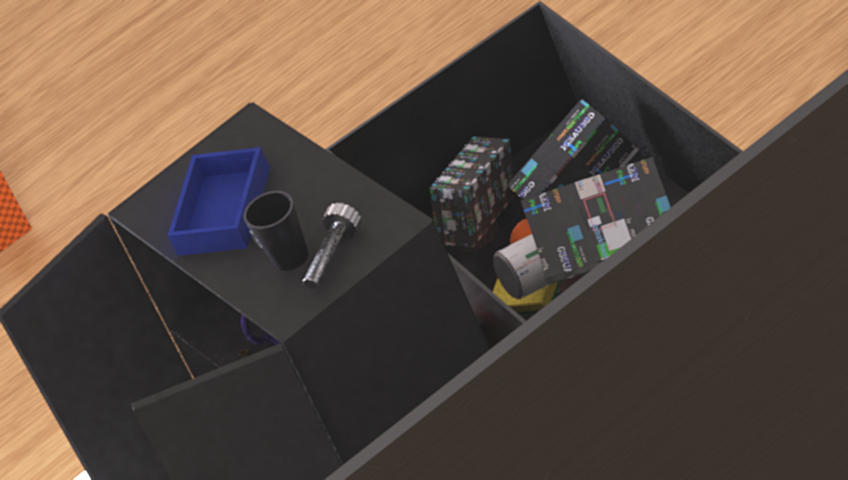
est. distance the box near (574, 153) to the cup near (277, 229) - 65 centimetres
depth reading for the box near (574, 153) - 500 centimetres
front-most of pixel (13, 351), the cup near (277, 229) - the cup near (277, 229)
the book near (593, 217) depth (from camera) - 488 centimetres
distance from camera to pixel (520, 196) - 503 centimetres
pixel (666, 14) depth from viewpoint - 679 centimetres
pixel (192, 218) camera range - 470 centimetres
